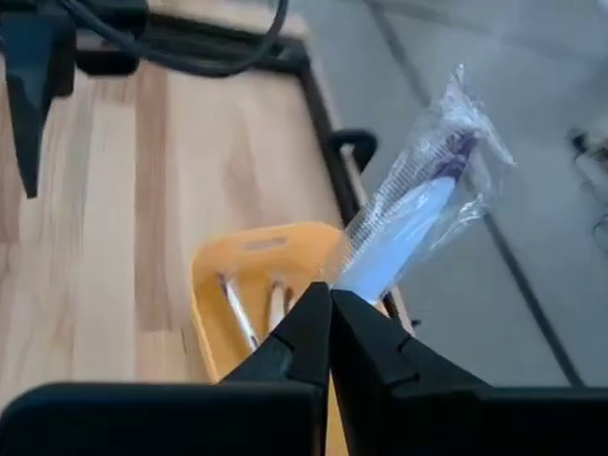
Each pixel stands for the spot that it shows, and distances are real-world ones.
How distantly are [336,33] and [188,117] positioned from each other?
7.718 ft

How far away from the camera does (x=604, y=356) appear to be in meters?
1.805

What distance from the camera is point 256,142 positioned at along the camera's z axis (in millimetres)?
506

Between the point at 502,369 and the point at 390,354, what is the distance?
1.732 meters

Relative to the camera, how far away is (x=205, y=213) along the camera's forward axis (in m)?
0.420

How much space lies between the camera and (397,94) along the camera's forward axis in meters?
2.403

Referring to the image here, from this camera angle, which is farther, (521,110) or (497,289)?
(521,110)

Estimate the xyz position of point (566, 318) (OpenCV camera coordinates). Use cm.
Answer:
(116.5, 40.2, 185.1)

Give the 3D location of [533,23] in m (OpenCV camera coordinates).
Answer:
(2.222, -1.981, 4.030)

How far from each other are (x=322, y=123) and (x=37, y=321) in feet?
1.305

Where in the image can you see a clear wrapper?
[413,209]

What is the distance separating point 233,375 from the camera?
0.199 ft

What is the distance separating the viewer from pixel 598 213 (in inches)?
97.40

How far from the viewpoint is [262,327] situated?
36.3 centimetres

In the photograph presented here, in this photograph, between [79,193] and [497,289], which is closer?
[79,193]

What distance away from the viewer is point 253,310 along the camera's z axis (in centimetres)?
36.8

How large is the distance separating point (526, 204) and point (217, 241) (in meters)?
2.310
